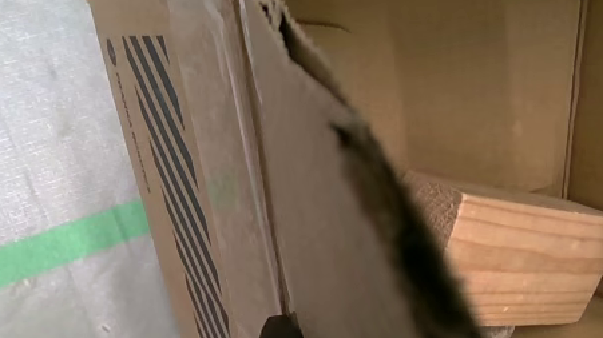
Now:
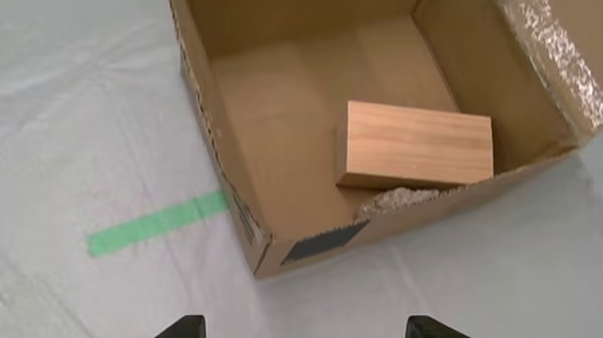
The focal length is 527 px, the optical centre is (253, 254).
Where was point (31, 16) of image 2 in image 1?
out of view
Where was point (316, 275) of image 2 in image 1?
hidden
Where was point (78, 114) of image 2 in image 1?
out of view
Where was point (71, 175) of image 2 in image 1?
out of view
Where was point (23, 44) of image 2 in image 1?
out of view
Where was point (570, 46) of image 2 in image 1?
out of view
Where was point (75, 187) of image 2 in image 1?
out of view
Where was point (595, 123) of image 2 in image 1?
out of view
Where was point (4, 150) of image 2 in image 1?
out of view
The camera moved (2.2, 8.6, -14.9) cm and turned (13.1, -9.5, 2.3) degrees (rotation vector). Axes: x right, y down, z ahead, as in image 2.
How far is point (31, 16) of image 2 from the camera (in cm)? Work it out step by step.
Same point in image 1: out of view, so can't triangulate
Estimated depth ~ 45.7 cm
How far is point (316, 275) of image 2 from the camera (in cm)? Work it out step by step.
Same point in image 1: hidden, so can't triangulate
Estimated depth ~ 42.2 cm
